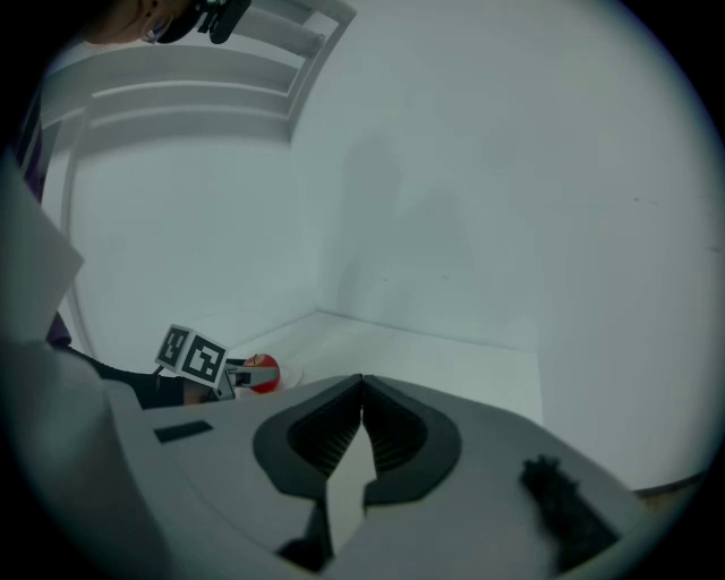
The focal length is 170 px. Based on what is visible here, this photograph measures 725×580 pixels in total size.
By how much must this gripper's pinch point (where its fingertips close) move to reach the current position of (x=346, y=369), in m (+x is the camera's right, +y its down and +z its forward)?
(-0.034, 0.133, 0.263)

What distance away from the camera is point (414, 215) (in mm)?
389

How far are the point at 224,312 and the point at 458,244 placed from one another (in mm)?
759

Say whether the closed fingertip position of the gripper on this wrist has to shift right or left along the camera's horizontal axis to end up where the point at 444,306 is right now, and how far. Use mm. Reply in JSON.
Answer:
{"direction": "right", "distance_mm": 207}

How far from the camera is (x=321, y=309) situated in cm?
77.3

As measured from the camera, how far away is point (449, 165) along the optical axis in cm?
30.0

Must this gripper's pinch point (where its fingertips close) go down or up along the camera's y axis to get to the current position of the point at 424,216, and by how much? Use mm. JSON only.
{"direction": "up", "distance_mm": 222}

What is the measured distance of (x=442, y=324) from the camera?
0.41 meters

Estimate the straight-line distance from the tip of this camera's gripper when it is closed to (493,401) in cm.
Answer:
27.9

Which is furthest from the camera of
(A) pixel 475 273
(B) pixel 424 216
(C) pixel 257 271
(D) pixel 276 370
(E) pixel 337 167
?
(C) pixel 257 271

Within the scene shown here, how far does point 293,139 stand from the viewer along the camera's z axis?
610mm

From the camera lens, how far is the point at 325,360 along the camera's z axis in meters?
0.41

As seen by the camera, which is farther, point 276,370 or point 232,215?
point 232,215

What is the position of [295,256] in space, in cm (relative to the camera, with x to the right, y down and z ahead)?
(-30.7, -14.3, 72.6)

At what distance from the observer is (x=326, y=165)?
52.5 centimetres

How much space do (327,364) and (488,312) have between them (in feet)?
1.30

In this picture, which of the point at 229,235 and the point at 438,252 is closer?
the point at 438,252

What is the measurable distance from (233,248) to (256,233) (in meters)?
0.11

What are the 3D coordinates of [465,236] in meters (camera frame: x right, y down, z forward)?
(0.216, -0.112, 0.327)

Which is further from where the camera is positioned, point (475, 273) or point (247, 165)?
point (247, 165)

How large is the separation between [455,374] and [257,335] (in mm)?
682

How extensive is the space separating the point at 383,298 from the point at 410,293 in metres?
0.10

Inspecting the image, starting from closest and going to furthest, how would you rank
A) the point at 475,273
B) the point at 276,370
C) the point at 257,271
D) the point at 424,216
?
the point at 276,370, the point at 475,273, the point at 424,216, the point at 257,271

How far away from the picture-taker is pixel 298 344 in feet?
1.66

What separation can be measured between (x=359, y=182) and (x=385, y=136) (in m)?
0.15

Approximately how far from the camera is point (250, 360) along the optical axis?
30.1 centimetres

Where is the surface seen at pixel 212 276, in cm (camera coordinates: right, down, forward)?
(-53.6, -4.1, 48.8)
